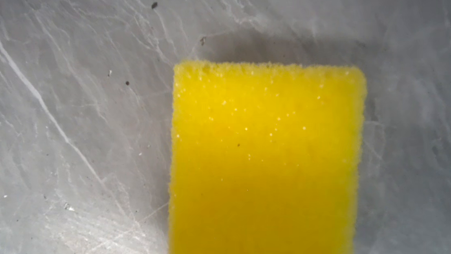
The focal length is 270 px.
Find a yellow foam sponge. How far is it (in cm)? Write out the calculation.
Position in the image: (266, 123)
Edges: (169, 223), (353, 231)
Apparent size = sqrt((353 - 169)^2 + (231 - 223)^2) = 184 px
True size: about 7.3 cm
Depth = focal length * true size / apparent size = 270 * 7.3 / 184 = 10.7 cm
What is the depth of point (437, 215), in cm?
14.2
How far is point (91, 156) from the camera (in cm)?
14.6
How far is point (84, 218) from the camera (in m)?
0.150
